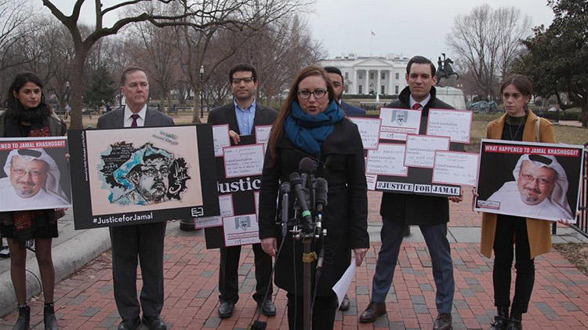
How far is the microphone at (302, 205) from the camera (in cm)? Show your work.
Opposite edges: (299, 173), (304, 228)
Physical size parallel to the image plane ≈ 28.0 cm
Size in the image = √((304 − 299)² + (228 − 173)²) = 55 px
Focal length ≈ 490 px
Distance = focal length × physical size ÷ size in the image = 490 × 28.0 ÷ 55 = 249.5 cm
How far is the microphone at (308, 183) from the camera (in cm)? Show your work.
Opposite edges: (308, 157), (308, 209)
Physical size parallel to the image plane ≈ 27.8 cm
Size in the image = 209 − 157 = 52 px
Distance = focal length × physical size ÷ size in the image = 490 × 27.8 ÷ 52 = 262.0 cm
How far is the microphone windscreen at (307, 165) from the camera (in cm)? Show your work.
Opposite edges: (298, 165), (317, 165)
Physical size parallel to the image plane ≈ 10.3 cm
Size in the image = 317 − 298 = 19 px
Distance = focal length × physical size ÷ size in the image = 490 × 10.3 ÷ 19 = 265.6 cm
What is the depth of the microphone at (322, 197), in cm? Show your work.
Opposite edges: (320, 177), (320, 212)
Physical size parallel to the image plane ≈ 18.7 cm
Size in the image = 212 − 177 = 35 px
Distance = focal length × physical size ÷ size in the image = 490 × 18.7 ÷ 35 = 261.8 cm
